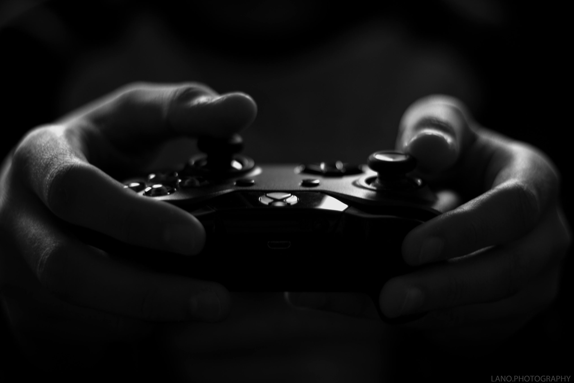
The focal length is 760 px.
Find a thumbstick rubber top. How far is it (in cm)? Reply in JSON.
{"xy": [391, 163], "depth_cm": 23.8}
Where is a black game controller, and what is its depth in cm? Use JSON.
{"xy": [290, 221], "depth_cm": 21.9}
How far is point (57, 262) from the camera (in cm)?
22.3
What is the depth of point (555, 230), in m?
0.258
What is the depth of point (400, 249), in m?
0.221
